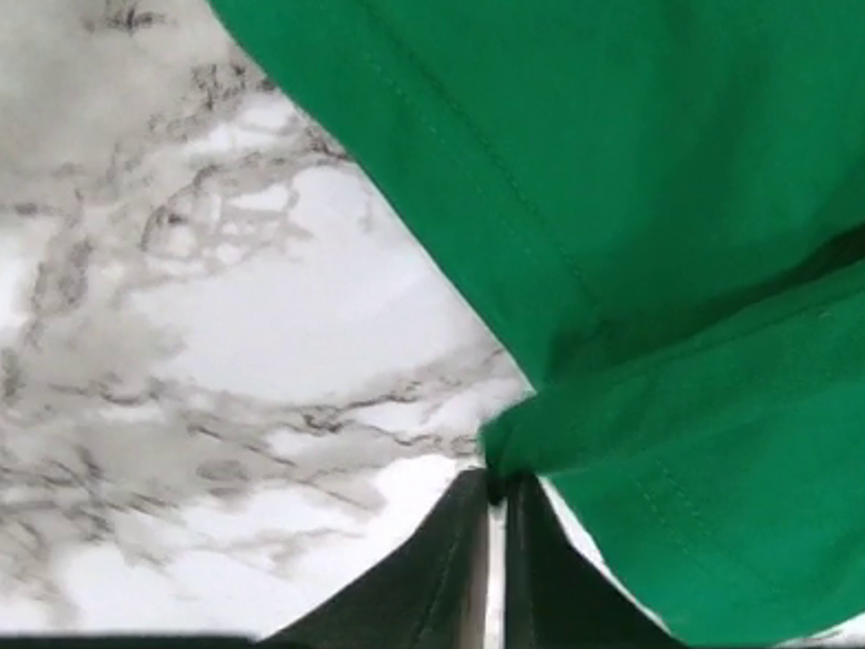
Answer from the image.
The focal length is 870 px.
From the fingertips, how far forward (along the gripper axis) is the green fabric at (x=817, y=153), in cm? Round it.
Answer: 4 cm
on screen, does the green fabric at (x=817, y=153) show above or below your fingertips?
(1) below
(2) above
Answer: (2)
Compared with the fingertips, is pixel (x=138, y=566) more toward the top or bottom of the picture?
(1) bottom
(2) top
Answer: (1)
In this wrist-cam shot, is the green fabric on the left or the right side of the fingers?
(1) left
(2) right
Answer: (2)
